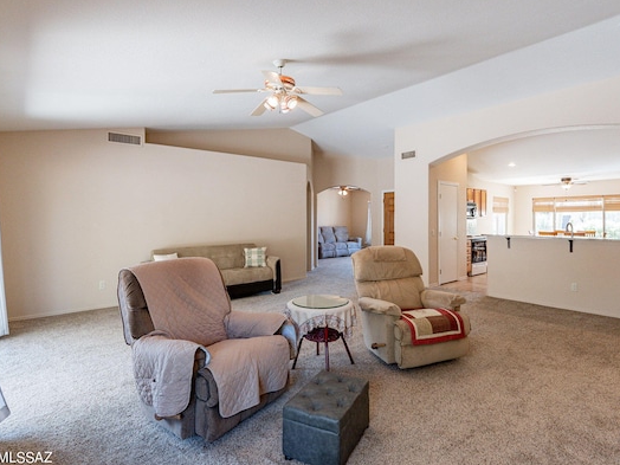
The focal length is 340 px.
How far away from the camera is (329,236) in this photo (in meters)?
11.7

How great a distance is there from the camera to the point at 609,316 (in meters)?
4.38

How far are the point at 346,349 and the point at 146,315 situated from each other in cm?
183

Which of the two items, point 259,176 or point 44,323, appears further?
point 259,176

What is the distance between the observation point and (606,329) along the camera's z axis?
388 cm

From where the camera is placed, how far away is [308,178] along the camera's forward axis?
8.40 metres

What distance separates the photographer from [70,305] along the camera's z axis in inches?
202

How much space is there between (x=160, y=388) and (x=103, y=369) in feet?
5.25

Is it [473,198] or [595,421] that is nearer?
[595,421]

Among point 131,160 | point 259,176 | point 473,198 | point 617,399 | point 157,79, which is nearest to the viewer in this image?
point 617,399

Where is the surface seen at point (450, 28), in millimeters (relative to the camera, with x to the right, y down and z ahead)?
(1323, -1914, 3070)

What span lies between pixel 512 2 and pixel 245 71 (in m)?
2.60

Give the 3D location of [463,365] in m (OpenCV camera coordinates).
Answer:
(1.42, 1.23, 3.06)

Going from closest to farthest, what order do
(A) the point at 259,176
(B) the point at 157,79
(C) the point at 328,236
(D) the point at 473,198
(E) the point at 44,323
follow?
(B) the point at 157,79 → (E) the point at 44,323 → (A) the point at 259,176 → (D) the point at 473,198 → (C) the point at 328,236

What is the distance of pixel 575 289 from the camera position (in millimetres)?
4723

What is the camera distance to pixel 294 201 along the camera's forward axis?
24.5 feet

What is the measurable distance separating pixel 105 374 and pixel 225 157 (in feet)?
14.1

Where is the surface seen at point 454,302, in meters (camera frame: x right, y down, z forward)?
(1.44, 0.69, 3.26)

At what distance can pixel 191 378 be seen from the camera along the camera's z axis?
6.73ft

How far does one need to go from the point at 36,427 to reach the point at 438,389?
288 centimetres

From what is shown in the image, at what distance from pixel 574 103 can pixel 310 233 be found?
6.06 m

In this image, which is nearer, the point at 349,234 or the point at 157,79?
the point at 157,79

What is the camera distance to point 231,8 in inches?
98.2
